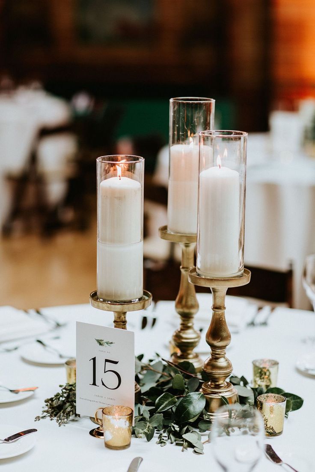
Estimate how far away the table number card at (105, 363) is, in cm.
194.7
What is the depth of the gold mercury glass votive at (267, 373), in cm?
210.4
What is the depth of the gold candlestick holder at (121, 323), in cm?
194.4
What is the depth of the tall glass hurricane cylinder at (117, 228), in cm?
194.5
